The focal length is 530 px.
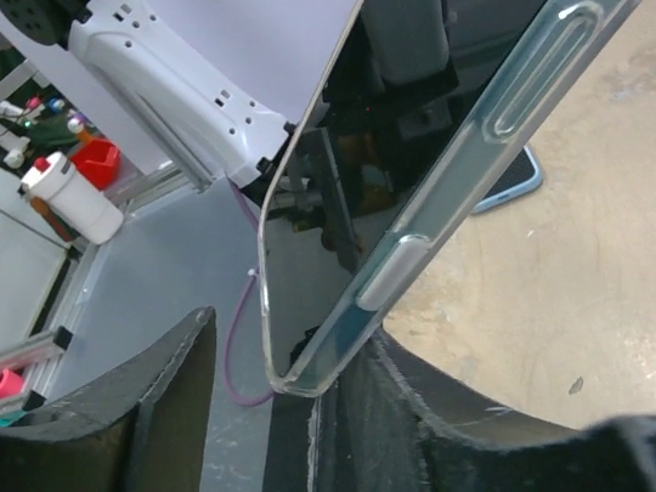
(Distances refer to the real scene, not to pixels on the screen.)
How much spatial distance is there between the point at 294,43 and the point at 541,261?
1.491 feet

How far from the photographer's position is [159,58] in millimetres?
430

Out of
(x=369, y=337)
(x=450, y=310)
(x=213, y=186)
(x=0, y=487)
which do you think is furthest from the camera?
(x=213, y=186)

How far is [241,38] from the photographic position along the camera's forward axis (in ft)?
2.35

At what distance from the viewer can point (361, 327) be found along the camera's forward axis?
4.23 inches

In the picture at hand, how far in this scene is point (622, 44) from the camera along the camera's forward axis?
56.7 centimetres

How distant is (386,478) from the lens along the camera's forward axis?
0.255 ft

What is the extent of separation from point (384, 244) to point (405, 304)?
0.41 meters

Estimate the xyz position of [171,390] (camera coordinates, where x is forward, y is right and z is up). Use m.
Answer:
(0.084, -0.026, -0.024)

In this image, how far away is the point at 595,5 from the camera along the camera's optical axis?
0.07 m

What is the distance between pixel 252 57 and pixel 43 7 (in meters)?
0.38

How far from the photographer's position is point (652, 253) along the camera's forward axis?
406 millimetres

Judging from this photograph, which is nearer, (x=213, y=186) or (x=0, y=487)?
(x=0, y=487)

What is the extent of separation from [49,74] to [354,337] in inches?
41.53

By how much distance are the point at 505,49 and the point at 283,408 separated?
0.44 meters

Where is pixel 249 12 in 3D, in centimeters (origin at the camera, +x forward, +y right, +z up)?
(68.9, -10.4, 30.8)

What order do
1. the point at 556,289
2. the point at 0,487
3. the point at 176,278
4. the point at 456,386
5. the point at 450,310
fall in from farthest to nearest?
1. the point at 176,278
2. the point at 450,310
3. the point at 556,289
4. the point at 456,386
5. the point at 0,487

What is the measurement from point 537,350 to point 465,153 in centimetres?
35.7

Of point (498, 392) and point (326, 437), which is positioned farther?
point (326, 437)

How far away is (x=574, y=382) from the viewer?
37.4cm

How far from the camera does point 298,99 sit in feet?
2.58

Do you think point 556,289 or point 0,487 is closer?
point 0,487

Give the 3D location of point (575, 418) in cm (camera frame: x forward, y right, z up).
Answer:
(35.9, 16.1, -11.3)
